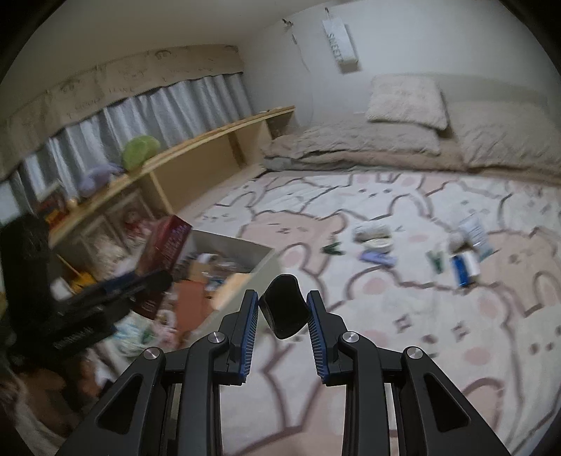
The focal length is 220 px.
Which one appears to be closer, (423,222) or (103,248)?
(423,222)

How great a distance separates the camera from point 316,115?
1.201 metres

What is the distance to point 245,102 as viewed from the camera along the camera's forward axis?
4.215 ft

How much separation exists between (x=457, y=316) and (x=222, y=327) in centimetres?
33.5

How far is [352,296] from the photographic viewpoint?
35.2cm

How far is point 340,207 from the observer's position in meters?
0.617

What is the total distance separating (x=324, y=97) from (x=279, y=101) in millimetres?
323

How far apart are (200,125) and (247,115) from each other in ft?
1.353

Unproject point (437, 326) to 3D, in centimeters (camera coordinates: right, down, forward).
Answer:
(22.6, 12.3, 23.9)

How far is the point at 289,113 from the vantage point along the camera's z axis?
1.268 meters

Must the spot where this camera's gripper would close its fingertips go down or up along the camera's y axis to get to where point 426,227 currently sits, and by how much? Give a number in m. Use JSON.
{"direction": "up", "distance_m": 0.068}

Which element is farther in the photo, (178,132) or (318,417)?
(178,132)

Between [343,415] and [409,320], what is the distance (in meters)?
0.166

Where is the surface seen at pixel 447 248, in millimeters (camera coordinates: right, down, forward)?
(335, 14, 349)

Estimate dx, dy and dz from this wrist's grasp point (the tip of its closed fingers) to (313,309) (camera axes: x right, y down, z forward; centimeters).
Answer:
(1.4, -0.4, -3.0)

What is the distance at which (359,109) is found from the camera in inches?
40.55

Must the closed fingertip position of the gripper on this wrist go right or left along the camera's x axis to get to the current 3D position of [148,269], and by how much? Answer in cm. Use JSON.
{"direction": "left", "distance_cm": 10.8}

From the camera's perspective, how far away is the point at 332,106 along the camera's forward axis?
3.626ft

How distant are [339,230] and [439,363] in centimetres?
39.3

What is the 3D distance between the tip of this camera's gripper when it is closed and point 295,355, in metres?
0.209

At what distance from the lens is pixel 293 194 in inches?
30.64

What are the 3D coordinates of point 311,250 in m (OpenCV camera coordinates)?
(0.068, 0.021, 0.501)

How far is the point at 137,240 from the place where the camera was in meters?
0.696

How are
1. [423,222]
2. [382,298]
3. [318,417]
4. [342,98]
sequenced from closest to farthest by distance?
[318,417] → [382,298] → [423,222] → [342,98]

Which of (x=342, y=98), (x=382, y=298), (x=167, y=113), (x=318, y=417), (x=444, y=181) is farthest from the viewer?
(x=342, y=98)

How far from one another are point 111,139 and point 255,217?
79.8 centimetres

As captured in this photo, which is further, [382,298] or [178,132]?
[178,132]
